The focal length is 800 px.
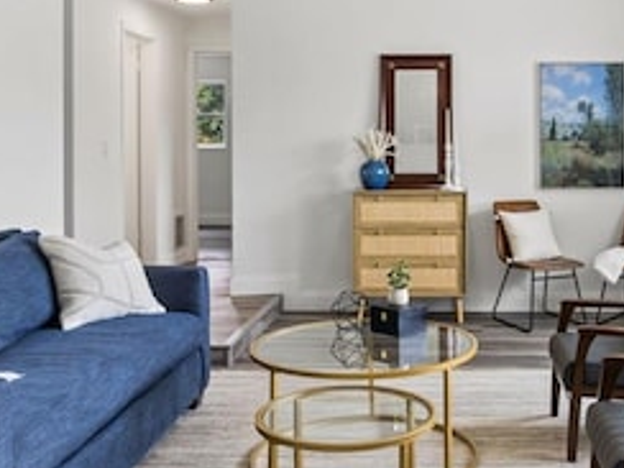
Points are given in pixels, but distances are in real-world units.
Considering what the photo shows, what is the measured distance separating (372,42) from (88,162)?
2.24m

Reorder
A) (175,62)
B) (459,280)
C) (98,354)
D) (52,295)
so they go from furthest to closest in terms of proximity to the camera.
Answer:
(175,62), (459,280), (52,295), (98,354)

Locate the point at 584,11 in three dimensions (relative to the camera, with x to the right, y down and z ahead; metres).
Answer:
(2.08, -1.70, 5.76)

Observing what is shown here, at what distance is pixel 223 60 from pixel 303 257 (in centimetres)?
497

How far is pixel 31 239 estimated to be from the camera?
13.1ft

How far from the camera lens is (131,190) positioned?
23.9ft

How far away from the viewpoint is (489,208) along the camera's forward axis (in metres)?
6.04

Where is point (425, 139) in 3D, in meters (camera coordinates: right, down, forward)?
(0.88, -0.73, 6.00)

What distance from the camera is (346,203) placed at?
615 cm

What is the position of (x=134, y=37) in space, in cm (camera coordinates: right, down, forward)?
(-150, -172, 710)

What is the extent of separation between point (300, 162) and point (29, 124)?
2133 millimetres

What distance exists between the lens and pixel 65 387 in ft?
9.03

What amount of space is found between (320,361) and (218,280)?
4.50m

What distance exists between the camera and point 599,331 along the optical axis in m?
3.13

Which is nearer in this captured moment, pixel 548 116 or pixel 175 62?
pixel 548 116

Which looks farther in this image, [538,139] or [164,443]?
[538,139]

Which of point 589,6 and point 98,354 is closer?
point 98,354

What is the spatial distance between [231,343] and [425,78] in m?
2.52

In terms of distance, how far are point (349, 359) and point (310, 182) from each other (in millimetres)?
3389

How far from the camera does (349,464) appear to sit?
3312 mm

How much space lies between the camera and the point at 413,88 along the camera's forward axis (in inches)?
235

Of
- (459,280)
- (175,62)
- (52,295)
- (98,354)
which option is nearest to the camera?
(98,354)

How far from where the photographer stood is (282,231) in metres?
6.25
